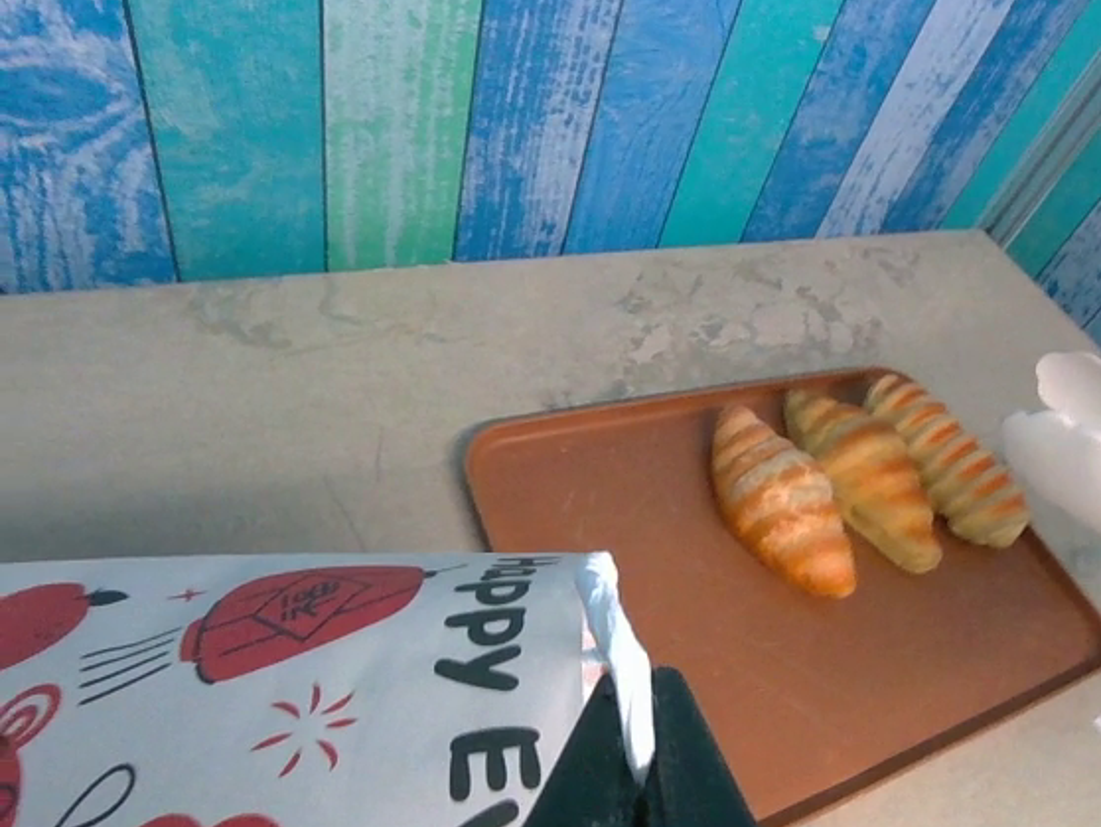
Question: How long is the ridged fake bread at pixel column 774, row 492 from one end to the other? Round it.
Answer: around 5 inches

